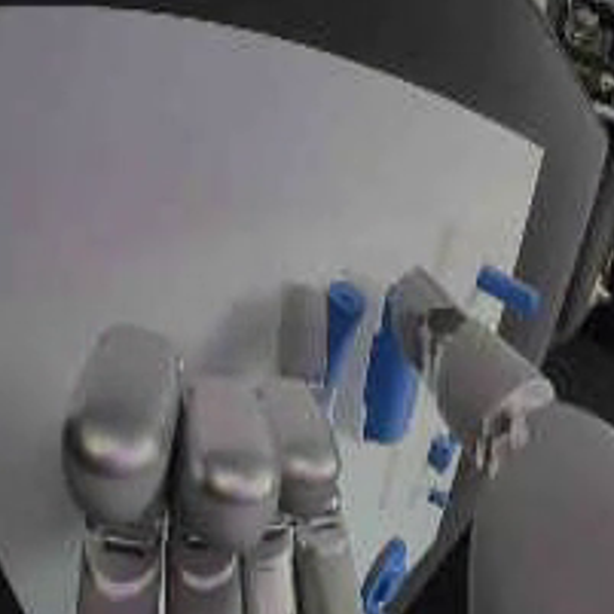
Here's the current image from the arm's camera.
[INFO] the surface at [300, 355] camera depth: 17.3 cm
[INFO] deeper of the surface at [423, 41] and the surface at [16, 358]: the surface at [423, 41]
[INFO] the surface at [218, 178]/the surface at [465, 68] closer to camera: the surface at [218, 178]
